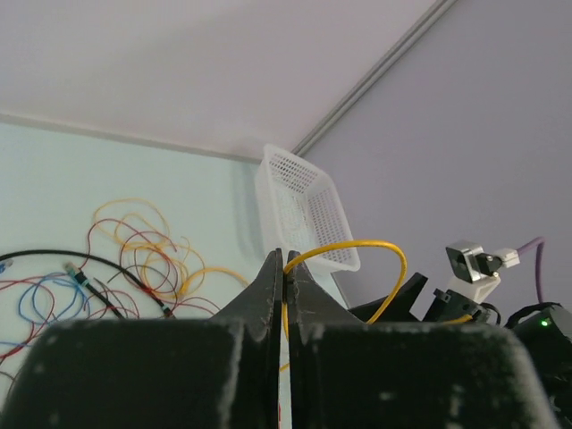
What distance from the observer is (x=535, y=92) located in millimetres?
714

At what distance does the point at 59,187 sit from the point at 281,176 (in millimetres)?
567

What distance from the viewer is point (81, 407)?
0.098ft

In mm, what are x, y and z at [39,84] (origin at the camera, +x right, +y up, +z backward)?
(-429, 228, -595)

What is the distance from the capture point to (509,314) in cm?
74.8

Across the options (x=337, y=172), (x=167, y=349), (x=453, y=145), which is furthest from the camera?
(x=337, y=172)

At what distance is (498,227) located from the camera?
0.760 metres

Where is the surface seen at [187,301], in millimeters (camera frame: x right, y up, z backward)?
(-183, -152, -625)

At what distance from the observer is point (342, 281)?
3.351 feet

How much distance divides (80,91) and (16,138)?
135 millimetres

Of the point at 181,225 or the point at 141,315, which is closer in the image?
the point at 141,315

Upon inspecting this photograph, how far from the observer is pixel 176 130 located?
82.4cm

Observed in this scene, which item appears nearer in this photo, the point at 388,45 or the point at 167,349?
the point at 167,349

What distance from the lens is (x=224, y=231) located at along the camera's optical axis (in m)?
0.786

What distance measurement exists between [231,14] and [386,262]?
2.244 ft

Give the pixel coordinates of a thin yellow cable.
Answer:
(375,244)

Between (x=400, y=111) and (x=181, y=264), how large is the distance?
0.663m

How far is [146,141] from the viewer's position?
0.794 m
